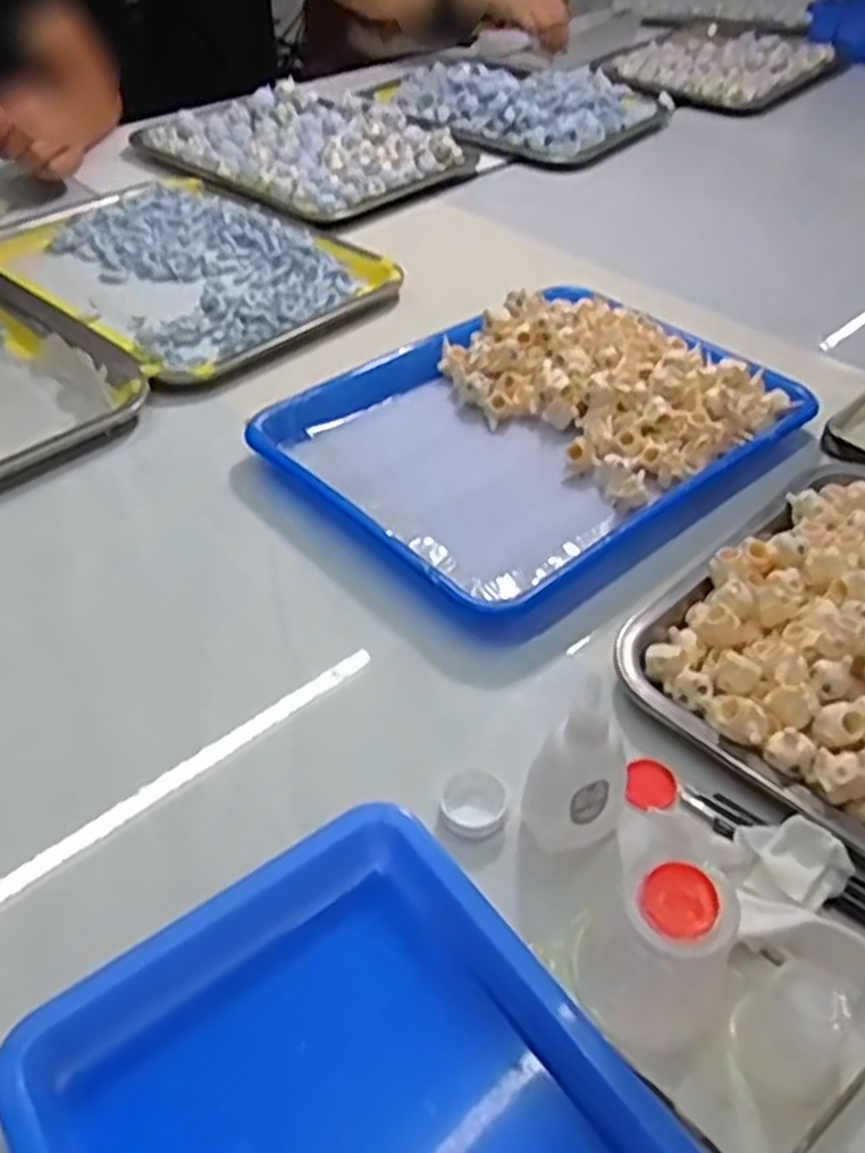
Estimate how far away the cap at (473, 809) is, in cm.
39.3
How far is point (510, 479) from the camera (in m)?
0.574
